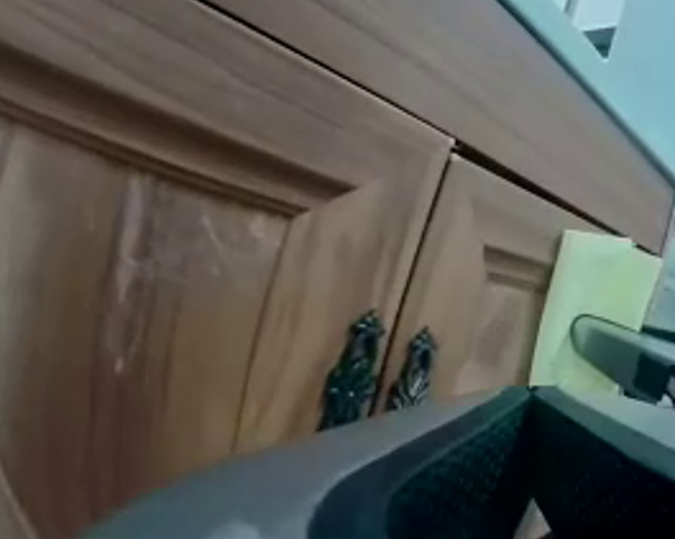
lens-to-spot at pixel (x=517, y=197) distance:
177mm
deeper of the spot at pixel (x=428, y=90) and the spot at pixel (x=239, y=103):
the spot at pixel (x=428, y=90)
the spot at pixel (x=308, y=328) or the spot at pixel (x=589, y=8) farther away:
the spot at pixel (x=589, y=8)
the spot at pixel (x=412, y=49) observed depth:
134mm
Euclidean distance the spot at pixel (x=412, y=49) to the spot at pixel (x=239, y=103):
67mm
